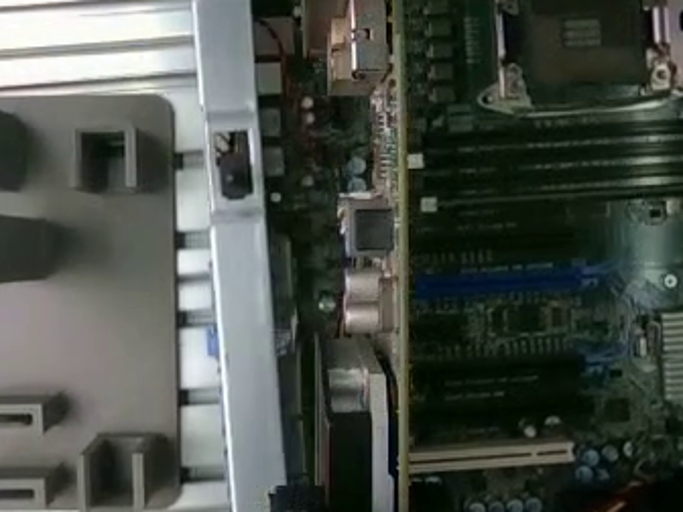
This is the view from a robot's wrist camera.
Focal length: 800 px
Seen from the camera, the point at (415, 31) lies at a depth of 0.384 m.
Taking depth into account, the point at (177, 439) and the point at (64, 324) are 0.082 m apart.
Looking through the camera, the point at (98, 171) is about 0.379 m away.
The distance from the point at (655, 181) to the point at (98, 171) is 0.267 m.
